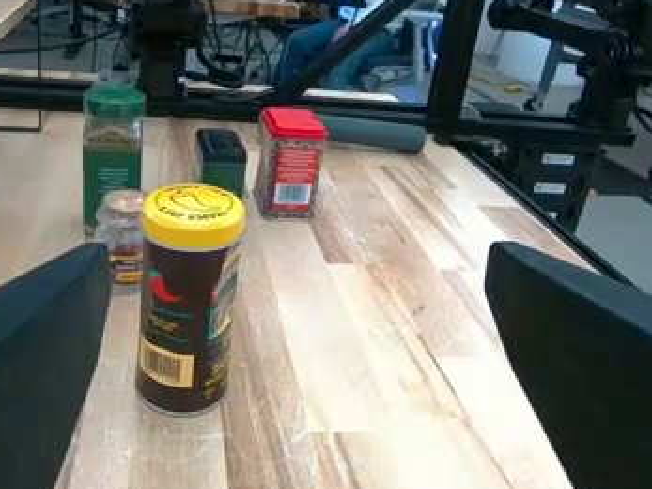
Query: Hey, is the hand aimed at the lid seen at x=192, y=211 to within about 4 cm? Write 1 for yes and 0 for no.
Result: 0
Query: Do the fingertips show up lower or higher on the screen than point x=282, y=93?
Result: lower
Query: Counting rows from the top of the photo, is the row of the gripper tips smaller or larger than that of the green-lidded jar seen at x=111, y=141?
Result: larger
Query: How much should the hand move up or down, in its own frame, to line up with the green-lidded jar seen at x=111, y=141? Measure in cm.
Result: 7.7 cm down
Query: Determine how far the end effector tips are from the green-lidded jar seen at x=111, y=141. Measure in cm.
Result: 35.1 cm
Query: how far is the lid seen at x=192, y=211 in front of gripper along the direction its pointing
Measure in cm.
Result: 16.2 cm
